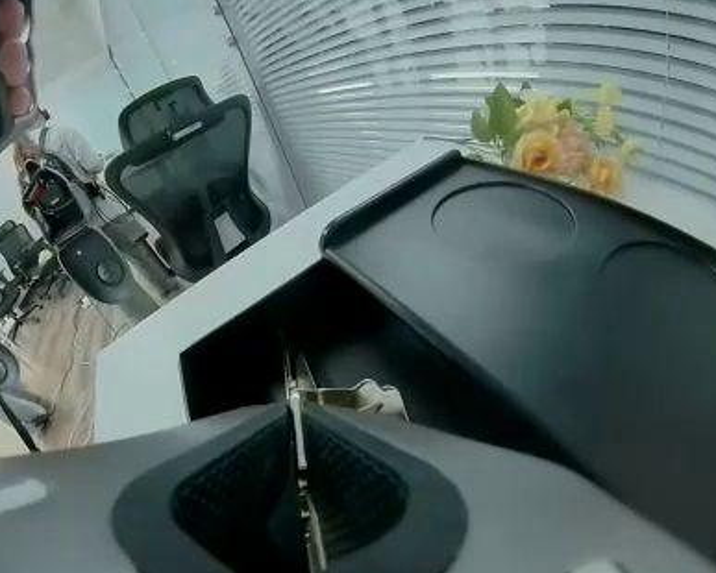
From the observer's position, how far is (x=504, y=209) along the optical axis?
16.0cm

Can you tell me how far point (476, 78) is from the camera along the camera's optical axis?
34.7 centimetres

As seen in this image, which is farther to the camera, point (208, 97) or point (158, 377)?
point (208, 97)

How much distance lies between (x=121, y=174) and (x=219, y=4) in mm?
580

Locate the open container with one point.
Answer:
(254, 331)

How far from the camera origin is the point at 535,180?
164 mm

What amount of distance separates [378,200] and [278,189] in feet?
3.37

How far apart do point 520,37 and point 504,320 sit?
39.2cm

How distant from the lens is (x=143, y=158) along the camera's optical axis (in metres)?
0.57

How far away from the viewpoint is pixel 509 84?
0.32 meters

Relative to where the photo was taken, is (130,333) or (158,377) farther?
(130,333)

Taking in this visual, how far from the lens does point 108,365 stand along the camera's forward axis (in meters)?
0.23

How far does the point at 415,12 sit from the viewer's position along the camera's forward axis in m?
0.32

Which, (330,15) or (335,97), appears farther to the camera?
(335,97)

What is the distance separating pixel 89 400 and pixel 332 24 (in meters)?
2.11

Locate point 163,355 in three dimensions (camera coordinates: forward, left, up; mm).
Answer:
(228, 185, -73)

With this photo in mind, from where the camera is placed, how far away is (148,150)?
56.8 centimetres

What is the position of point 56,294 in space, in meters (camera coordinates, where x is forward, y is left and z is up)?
(2.181, 3.576, -0.197)
